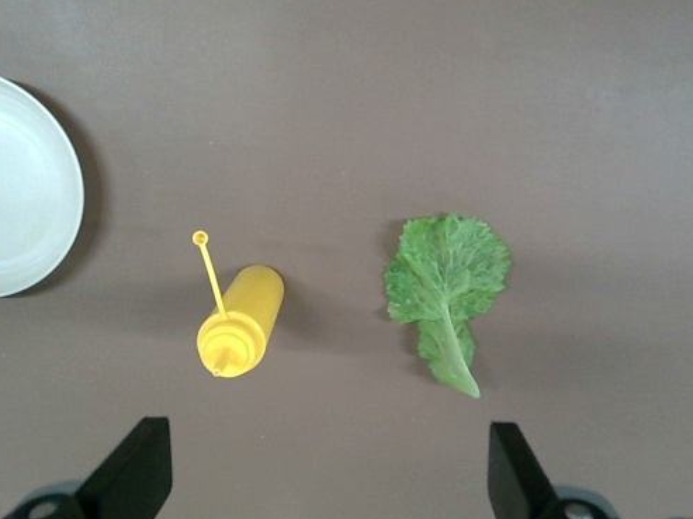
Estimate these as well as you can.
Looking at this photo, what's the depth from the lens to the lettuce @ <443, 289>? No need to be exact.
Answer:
approx. 50cm
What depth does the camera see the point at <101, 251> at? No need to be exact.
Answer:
approx. 51cm
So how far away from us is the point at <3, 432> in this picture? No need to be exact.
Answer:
approx. 55cm
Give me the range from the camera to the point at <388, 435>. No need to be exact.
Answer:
approx. 56cm
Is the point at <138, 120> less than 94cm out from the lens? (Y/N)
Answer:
Y
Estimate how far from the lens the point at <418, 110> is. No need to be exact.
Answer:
approx. 49cm
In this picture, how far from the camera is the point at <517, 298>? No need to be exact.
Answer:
approx. 53cm
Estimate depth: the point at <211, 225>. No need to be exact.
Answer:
approx. 51cm
